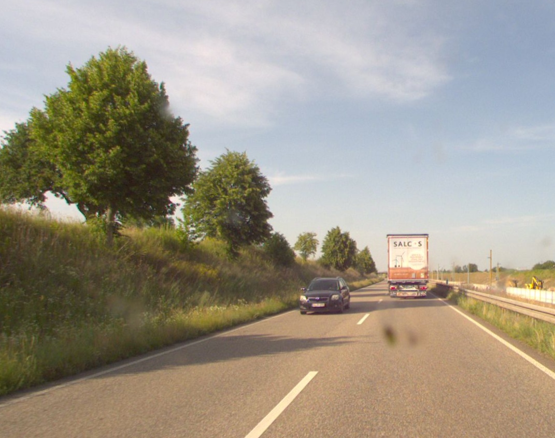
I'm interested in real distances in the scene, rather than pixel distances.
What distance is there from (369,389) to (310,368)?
6.28ft

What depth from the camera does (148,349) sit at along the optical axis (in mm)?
11699

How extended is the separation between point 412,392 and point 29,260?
14010 millimetres

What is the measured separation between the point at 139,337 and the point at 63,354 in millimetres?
2219

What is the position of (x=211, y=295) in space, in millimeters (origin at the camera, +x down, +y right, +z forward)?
(3526, -2767, 24339)

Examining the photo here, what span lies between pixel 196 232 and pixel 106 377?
2099cm

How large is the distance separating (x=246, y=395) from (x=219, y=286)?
20.8 meters

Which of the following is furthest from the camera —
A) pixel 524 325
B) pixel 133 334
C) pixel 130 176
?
pixel 130 176

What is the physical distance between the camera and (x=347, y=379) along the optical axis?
7241 millimetres

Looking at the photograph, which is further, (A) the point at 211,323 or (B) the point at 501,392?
(A) the point at 211,323

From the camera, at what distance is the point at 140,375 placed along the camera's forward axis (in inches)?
351

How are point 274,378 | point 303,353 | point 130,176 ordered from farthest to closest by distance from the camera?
1. point 130,176
2. point 303,353
3. point 274,378

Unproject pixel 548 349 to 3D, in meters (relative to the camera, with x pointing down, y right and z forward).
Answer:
(2.37, 5.00, 8.30)

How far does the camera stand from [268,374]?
8.13 metres

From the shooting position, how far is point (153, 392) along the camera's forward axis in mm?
7375

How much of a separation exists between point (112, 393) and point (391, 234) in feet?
79.4

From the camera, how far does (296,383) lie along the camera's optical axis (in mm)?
7214

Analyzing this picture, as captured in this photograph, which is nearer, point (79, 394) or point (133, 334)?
point (79, 394)

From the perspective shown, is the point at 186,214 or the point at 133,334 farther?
the point at 186,214

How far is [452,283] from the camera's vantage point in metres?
33.2

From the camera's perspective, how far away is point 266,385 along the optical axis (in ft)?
23.5

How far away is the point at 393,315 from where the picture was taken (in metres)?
18.6

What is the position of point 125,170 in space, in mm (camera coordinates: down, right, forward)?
(-1784, -5595, 22127)
